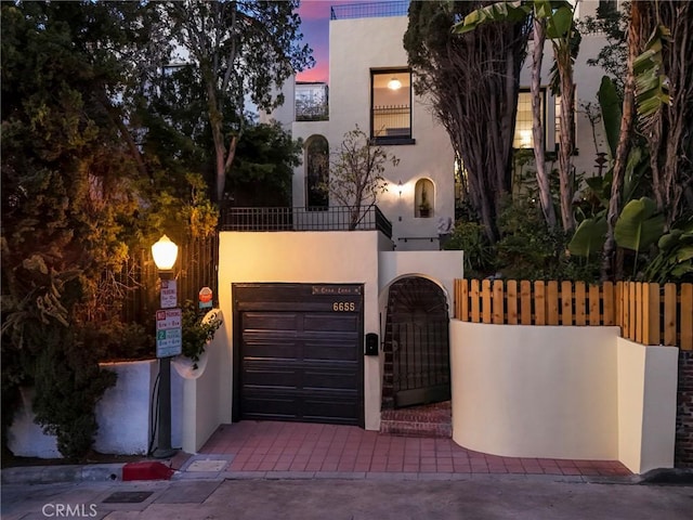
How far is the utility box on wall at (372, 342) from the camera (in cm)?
883.6
